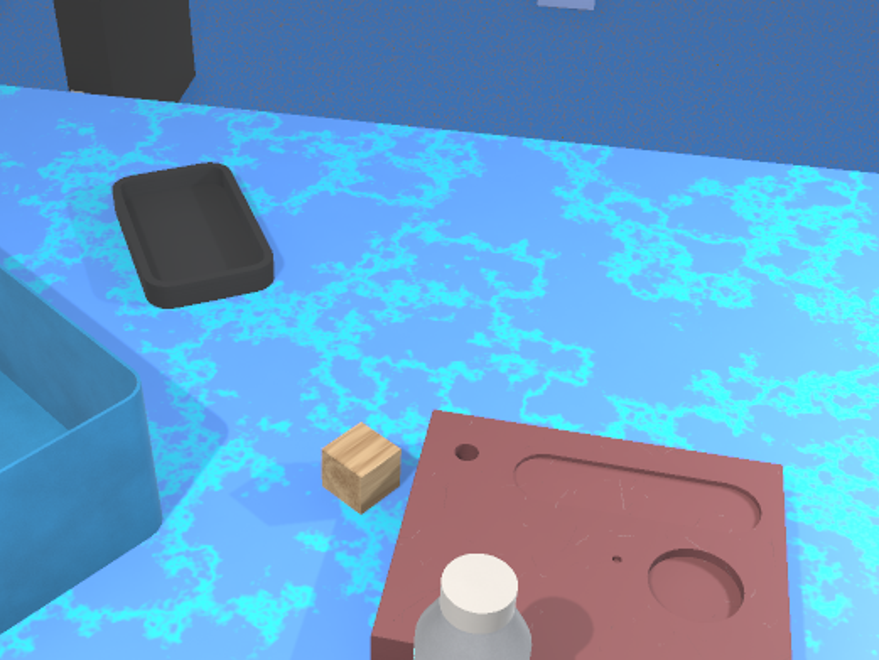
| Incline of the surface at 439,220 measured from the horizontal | 0 deg |
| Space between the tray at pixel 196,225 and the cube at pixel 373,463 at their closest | 17.5 centimeters |
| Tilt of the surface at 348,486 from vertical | 0 deg |
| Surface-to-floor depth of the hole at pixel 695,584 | 0.6 centimeters |
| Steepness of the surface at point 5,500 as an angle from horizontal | 90 deg |
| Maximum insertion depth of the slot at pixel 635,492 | 0.3 centimeters |
